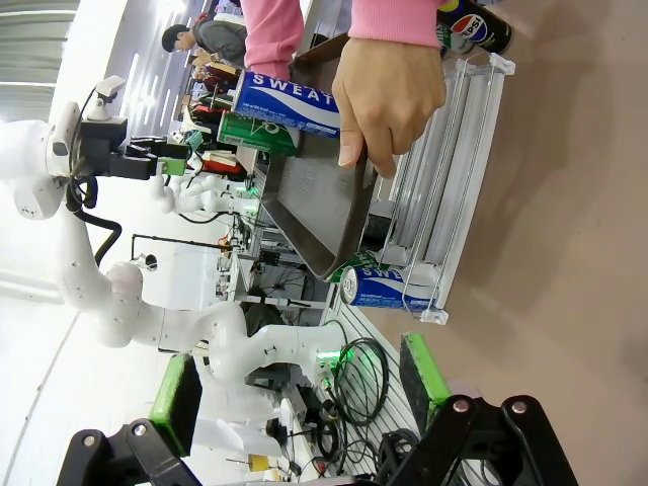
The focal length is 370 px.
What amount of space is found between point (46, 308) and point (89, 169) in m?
4.36

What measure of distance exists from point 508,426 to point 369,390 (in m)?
0.89

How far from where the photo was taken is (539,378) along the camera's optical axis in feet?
1.10

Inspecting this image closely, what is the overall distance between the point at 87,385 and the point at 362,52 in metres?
3.60

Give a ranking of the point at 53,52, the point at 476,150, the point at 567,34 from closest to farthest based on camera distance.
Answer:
the point at 567,34, the point at 476,150, the point at 53,52

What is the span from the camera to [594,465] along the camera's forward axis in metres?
0.24

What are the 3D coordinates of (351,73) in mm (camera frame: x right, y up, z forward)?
(24, 153, 291)

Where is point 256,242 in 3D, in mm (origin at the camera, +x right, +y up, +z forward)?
(-509, 65, 2742)

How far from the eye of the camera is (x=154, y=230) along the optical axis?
154.98 inches

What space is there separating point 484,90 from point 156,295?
12.127 ft

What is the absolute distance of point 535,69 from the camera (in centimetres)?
37.5

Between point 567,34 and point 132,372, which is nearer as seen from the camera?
point 567,34

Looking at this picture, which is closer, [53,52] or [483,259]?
[483,259]

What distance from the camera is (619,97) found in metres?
0.27

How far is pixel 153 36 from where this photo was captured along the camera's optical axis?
13.372 ft

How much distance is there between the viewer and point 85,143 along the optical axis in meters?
0.42

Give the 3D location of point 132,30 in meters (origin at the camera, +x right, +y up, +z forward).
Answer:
(-2.285, 2.618, 3.397)

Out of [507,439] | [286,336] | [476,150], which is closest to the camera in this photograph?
[507,439]

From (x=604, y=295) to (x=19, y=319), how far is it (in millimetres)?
4700

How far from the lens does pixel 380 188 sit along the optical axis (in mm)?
721

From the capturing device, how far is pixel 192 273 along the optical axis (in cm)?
361.3

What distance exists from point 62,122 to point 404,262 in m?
0.55

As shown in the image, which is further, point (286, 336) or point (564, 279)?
point (286, 336)
